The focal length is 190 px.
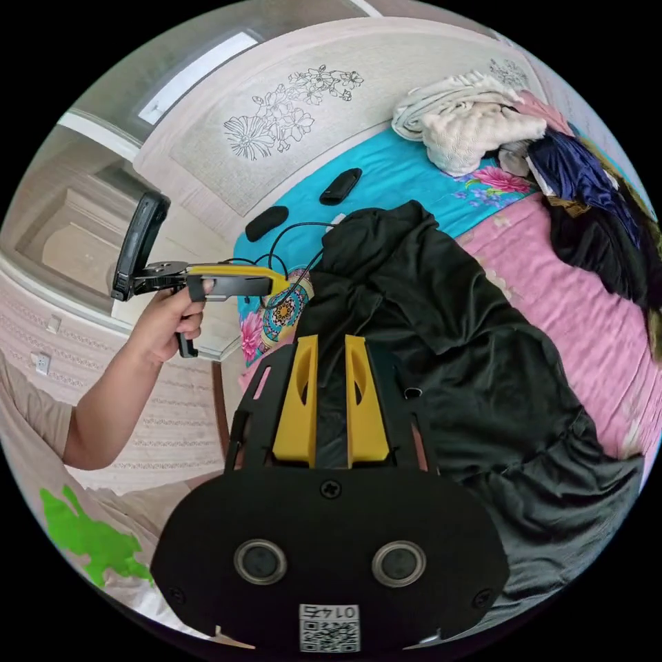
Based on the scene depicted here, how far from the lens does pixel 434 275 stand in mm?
254

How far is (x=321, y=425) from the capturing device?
26.9 cm

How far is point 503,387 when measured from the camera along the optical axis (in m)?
0.178

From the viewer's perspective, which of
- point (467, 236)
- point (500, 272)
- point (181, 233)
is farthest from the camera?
point (181, 233)

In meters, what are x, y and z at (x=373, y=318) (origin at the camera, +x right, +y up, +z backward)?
(0.060, 0.030, -0.281)

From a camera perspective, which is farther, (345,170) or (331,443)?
(345,170)

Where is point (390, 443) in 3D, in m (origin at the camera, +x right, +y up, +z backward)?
(0.020, -0.037, -0.061)

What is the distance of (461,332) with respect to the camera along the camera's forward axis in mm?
211

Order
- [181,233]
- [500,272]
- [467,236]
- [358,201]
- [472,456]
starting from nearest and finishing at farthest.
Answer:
[472,456] < [500,272] < [467,236] < [358,201] < [181,233]

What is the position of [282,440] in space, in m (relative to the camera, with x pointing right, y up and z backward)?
(-0.018, -0.036, -0.062)

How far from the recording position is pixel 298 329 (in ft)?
1.051

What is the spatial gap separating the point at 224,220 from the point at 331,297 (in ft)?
1.824

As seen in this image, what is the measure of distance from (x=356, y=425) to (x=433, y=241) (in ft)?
1.012

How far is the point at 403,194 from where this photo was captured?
341 millimetres

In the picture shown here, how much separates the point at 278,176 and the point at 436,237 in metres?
0.534

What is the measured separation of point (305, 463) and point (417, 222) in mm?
375

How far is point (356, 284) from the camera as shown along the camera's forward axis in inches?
12.48

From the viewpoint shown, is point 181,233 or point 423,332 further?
point 181,233

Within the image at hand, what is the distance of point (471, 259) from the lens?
8.95 inches

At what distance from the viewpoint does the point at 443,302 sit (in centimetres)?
23.6

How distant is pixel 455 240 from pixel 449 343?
0.624 ft

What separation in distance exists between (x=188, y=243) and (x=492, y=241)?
3.530ft

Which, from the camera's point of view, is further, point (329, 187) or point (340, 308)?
point (329, 187)
